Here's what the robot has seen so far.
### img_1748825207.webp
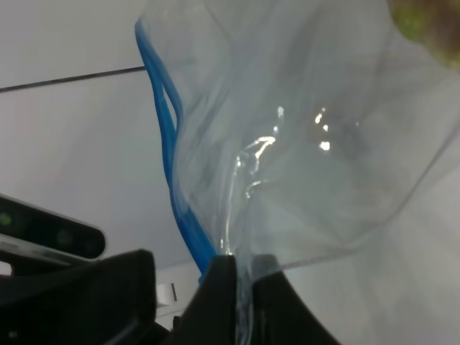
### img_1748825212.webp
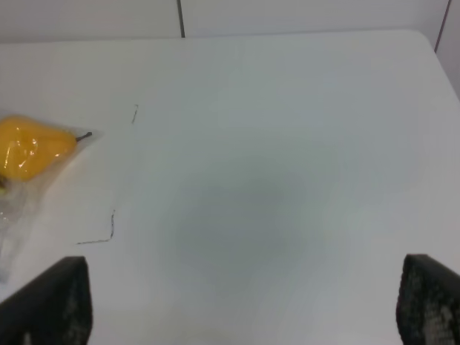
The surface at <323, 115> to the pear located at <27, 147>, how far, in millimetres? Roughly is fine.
about 352 mm
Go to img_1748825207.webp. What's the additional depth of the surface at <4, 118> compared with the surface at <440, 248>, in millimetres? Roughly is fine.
about 336 mm
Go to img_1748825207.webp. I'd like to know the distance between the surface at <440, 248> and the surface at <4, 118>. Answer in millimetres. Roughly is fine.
about 589 mm
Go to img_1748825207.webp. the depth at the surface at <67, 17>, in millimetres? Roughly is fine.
about 599 mm
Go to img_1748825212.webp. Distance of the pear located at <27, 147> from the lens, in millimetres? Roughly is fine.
about 503 mm
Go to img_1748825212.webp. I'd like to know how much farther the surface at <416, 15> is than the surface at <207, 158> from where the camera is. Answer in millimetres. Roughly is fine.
about 158 mm
